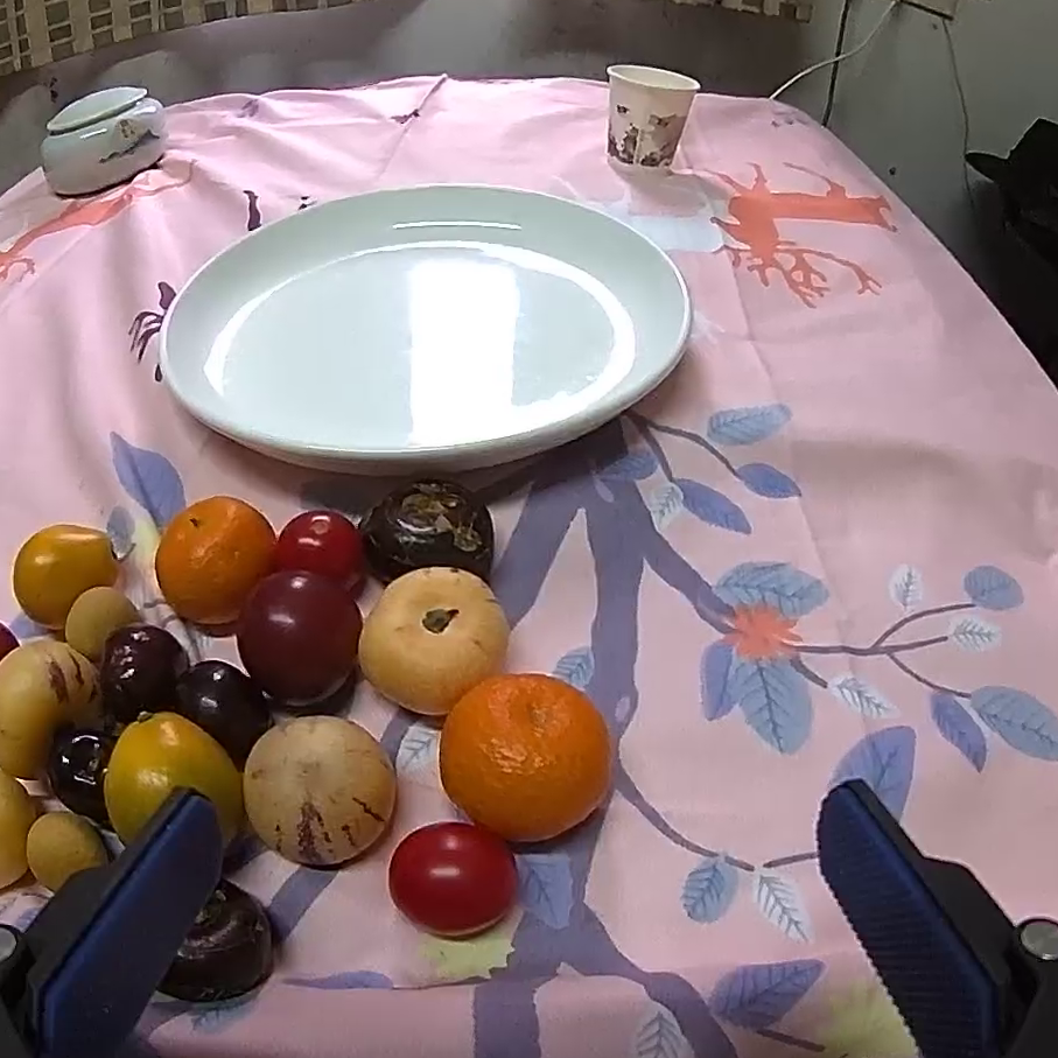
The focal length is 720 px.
### Which side of the small red tomato at [450, 874], left or right in the camera view, faces away from the paper cup? Answer in JSON.
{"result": "left"}

### If I poke the left side of the small red tomato at [450, 874], as seen in the image, does it move closer to the paper cup? Answer in JSON.
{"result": "yes"}

### Assuming the large orange at [522, 742] and the paper cup were identical in real size, which would cover more pixels, the paper cup or the large orange at [522, 742]? Answer in JSON.
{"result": "the large orange"}

